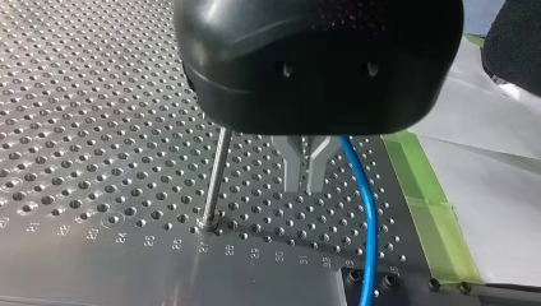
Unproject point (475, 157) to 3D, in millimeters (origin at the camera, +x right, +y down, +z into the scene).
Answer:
(253, -10, 491)

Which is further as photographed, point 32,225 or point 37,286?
point 32,225

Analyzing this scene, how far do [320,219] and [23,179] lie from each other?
0.245m

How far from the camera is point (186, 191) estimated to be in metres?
0.333

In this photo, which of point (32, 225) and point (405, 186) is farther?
point (405, 186)

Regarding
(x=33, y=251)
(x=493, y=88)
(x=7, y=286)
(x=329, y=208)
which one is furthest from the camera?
(x=493, y=88)

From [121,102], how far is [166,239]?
175mm

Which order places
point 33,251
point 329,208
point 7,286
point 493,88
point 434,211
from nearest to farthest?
1. point 7,286
2. point 33,251
3. point 329,208
4. point 434,211
5. point 493,88

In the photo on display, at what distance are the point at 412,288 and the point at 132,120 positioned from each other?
0.298m

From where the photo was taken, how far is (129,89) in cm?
41.5

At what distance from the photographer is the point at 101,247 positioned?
27.6 cm

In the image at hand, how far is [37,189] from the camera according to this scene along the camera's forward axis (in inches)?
11.76

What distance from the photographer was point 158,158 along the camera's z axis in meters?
0.353

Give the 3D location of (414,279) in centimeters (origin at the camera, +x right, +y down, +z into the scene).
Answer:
(11.6, 9.6, 32.4)

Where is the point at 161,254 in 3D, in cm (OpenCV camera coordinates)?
(-8.3, 6.5, 28.4)

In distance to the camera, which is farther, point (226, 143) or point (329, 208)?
point (329, 208)

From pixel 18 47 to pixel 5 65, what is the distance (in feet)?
0.123

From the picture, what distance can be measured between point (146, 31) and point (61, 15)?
0.102m

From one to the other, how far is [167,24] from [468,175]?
0.439m

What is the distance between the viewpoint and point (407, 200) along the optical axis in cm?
39.5

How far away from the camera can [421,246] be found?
354 millimetres

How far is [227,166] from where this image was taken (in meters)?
0.370

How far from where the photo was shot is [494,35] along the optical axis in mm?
757
